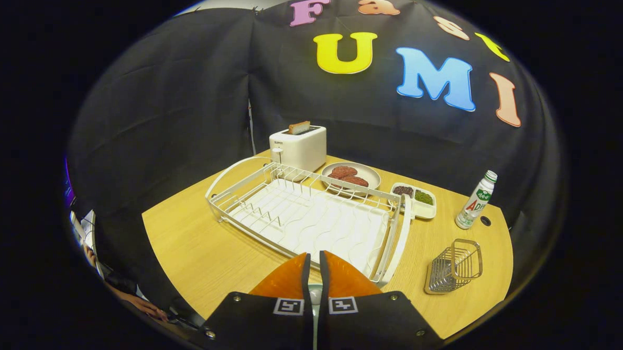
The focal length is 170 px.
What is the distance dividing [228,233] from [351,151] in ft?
2.185

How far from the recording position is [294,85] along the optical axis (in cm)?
78.4

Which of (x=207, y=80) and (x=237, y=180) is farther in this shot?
(x=207, y=80)

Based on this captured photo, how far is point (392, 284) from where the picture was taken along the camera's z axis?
22.3cm

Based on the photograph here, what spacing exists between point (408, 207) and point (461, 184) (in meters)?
0.609

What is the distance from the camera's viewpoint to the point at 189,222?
37.4 cm

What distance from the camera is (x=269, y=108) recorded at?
35.99 inches

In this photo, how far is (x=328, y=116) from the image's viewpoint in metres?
0.784

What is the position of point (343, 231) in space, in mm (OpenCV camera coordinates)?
(68, 138, 345)

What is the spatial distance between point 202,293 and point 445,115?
0.965 metres

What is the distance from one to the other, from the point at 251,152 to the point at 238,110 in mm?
351

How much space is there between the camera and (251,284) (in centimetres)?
23.1

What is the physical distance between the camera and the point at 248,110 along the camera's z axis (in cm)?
98.1

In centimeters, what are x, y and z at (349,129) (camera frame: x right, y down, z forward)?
(17.3, -24.6, 76.4)

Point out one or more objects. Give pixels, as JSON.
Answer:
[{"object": "small wire basket", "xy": [455, 267]}]

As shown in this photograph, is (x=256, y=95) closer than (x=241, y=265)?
No

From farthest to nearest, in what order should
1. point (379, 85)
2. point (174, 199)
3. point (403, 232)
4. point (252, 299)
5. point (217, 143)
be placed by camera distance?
point (217, 143)
point (379, 85)
point (174, 199)
point (403, 232)
point (252, 299)

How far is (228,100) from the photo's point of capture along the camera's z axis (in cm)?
83.1
